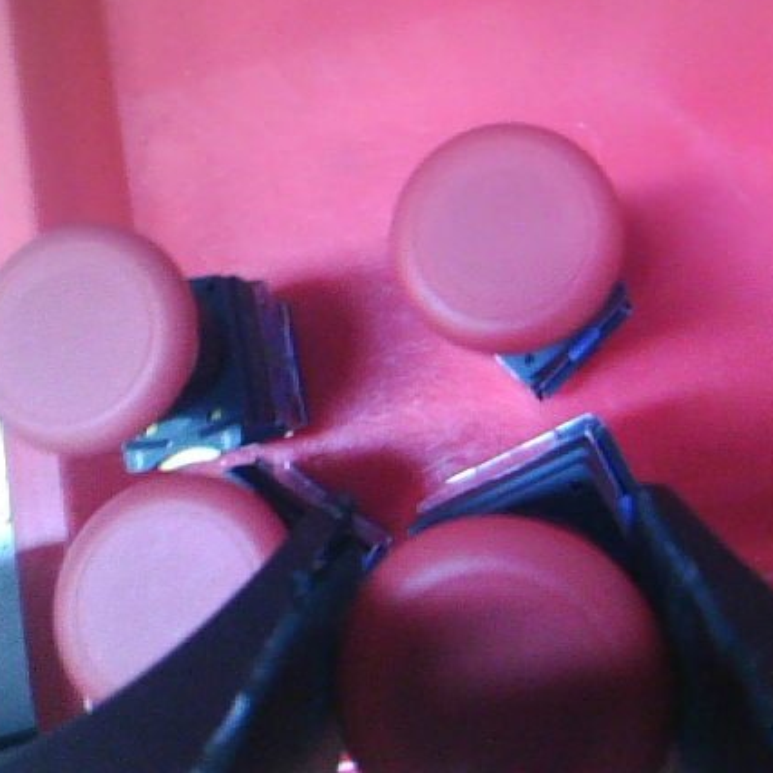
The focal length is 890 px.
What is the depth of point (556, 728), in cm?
8.6
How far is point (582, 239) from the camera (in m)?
0.139
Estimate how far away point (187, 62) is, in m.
0.234
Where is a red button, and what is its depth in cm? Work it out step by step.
Pixel: (505, 225)
Opposite edges: (414, 298), (605, 176)
Apparent span = √((605 − 414)² + (298 − 176)²) = 227 px
Physical span ≈ 3.6 cm
Depth = focal length × physical span / apparent span = 890 × 3.6 / 227 = 14.1 cm
